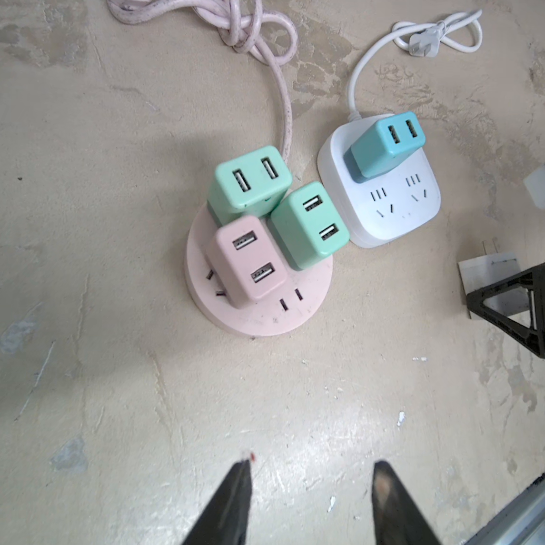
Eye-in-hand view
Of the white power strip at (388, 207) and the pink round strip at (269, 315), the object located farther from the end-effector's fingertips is the white power strip.
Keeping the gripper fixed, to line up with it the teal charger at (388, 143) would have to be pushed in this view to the left.
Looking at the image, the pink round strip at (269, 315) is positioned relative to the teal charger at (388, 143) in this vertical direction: down.
